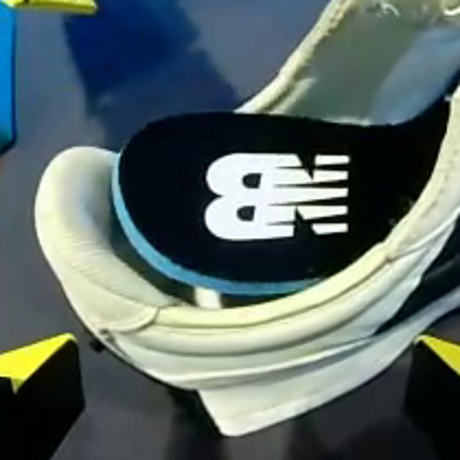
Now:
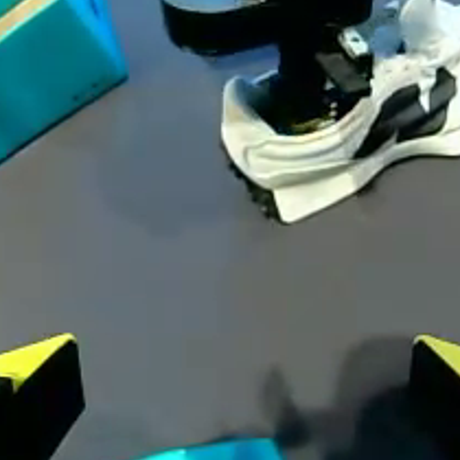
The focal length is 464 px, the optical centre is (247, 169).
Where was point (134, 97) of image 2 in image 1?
[17, 167]
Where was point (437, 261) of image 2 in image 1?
out of view
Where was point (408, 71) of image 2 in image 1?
out of view
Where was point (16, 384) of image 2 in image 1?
on the gripper
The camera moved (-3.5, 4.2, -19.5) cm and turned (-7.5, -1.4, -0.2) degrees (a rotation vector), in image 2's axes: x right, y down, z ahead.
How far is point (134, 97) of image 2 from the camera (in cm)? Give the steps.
Match in image 1: (17, 167)
Lens distortion: too large to triangulate
Estimated depth ≈ 50.7 cm
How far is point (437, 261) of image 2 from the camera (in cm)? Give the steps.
Match in image 1: out of view, so can't triangulate
Estimated depth ≈ 32.3 cm
